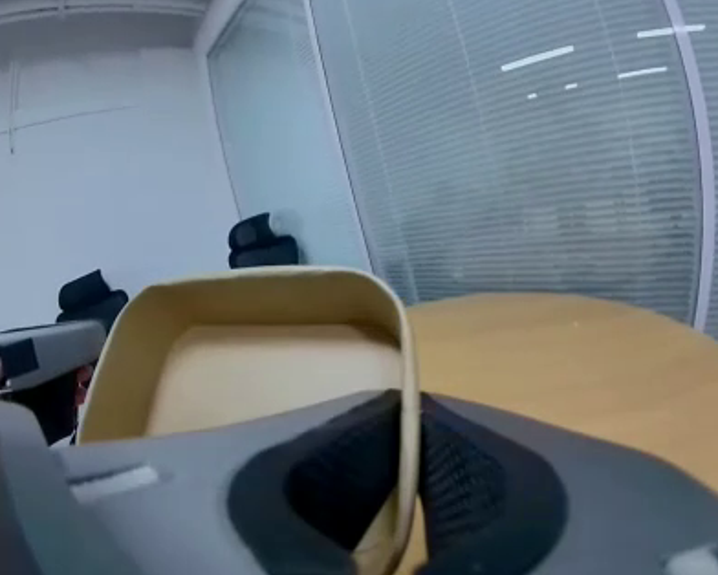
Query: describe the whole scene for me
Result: A grey and black gripper is holding the rim of a tan, empty-looking tray beside a wooden surface with a curved edge. Behind it are black chairs, a plain white wall and large glass panels with blinds.
Query: Between the surface at (500, 359) and the table at (643, 358), how far is it?
Result: approx. 26.6 cm
Query: Which of these is closer to the viewer: the surface at (255, 151) or the table at (643, 358)?
Result: the table at (643, 358)
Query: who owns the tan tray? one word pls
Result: Unknown
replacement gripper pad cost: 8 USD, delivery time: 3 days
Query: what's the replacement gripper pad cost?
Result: The replacement gripper pad costs 8 USD.
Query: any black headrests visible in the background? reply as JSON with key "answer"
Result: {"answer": "yes"}
